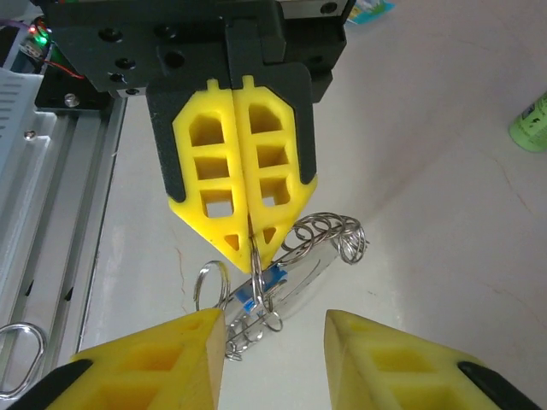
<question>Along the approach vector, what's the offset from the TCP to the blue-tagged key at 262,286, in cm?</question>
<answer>2.3 centimeters.</answer>
